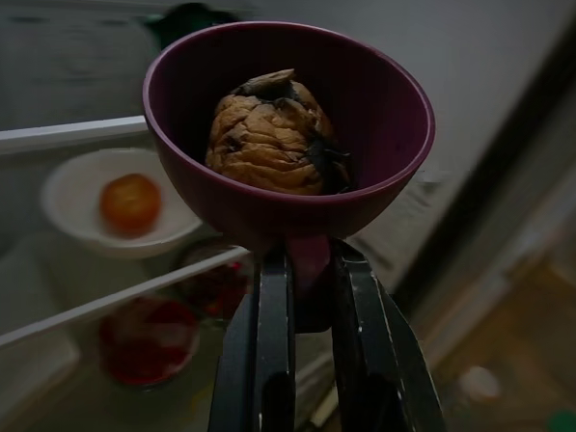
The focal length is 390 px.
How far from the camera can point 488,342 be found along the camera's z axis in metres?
0.335

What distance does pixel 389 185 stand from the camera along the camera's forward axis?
10.3 cm

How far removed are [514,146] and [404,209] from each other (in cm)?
12.7

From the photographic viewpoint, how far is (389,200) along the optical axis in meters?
0.118

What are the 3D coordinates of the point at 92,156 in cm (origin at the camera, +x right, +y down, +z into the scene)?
(-19.6, -5.9, 38.9)

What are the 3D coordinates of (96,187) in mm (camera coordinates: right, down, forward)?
(-188, -28, 383)

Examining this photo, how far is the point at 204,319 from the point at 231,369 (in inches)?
18.59

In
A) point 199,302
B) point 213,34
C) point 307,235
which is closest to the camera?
point 307,235

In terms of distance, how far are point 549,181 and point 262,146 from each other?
262mm

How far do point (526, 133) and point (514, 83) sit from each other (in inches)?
1.58

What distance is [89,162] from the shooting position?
15.21 inches

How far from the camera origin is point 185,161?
0.331 ft

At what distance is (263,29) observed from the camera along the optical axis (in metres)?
0.158

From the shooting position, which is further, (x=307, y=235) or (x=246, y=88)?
(x=246, y=88)

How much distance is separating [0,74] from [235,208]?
0.428m

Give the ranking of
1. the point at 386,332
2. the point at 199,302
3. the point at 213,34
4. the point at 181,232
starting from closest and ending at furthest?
the point at 386,332
the point at 213,34
the point at 181,232
the point at 199,302

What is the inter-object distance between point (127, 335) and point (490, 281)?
0.404m

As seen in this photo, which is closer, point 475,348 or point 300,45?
point 300,45

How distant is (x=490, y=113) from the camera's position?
32.2cm

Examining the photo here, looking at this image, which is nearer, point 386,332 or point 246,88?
point 386,332

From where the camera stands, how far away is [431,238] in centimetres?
39.7

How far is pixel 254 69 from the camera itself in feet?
0.549

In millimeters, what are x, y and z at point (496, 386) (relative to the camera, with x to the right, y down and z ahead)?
(179, 147, 334)
